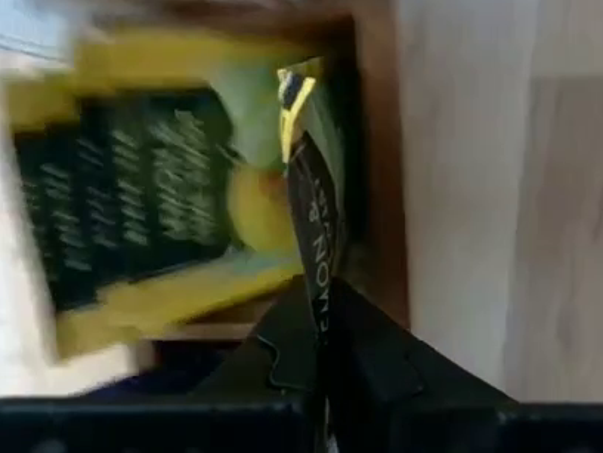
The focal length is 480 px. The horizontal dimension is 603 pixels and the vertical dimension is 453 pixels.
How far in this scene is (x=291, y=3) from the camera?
14.2 centimetres

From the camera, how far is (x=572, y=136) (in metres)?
0.14

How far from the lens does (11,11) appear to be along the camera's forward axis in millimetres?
167

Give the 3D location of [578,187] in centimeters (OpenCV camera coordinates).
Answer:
(8.5, -1.2, 14.8)

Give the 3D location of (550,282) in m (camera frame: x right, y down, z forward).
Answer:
(0.080, 0.018, 0.157)

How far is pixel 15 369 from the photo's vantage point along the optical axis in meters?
0.21

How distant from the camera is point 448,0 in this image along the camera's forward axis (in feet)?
0.47

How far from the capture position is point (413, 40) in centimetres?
14.6

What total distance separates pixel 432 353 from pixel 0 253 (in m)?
0.19

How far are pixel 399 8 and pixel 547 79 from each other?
0.05 meters

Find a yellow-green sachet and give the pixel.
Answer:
(141, 209)

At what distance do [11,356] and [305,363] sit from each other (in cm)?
19.3

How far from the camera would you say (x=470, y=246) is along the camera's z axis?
0.520 feet

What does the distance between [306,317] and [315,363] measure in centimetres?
1.6

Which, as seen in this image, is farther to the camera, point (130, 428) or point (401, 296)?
point (401, 296)

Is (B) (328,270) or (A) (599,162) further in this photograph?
(A) (599,162)

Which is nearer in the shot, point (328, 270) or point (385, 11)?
point (328, 270)

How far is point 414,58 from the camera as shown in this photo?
147 mm
